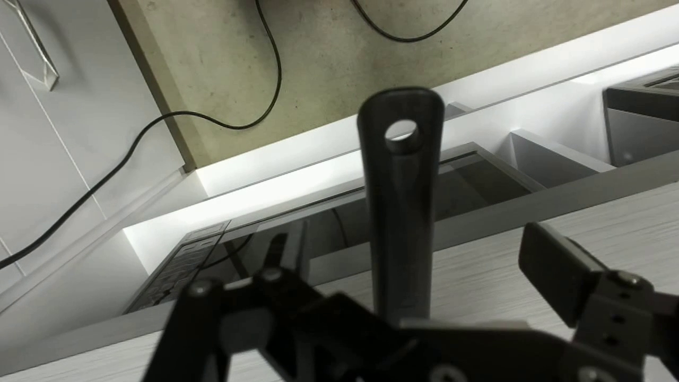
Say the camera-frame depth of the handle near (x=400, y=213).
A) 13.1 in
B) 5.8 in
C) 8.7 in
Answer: B) 5.8 in
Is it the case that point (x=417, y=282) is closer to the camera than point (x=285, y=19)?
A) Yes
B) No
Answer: A) Yes
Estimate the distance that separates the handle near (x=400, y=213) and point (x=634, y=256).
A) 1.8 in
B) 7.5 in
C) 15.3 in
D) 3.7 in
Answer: B) 7.5 in
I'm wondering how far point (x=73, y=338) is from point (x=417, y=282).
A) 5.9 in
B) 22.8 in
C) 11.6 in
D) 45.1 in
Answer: C) 11.6 in
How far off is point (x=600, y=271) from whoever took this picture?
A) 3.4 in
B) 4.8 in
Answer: B) 4.8 in
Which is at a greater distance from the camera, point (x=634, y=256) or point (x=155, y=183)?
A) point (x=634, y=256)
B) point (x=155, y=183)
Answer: B) point (x=155, y=183)
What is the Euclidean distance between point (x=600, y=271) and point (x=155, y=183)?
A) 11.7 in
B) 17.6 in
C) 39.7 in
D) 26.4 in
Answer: C) 39.7 in
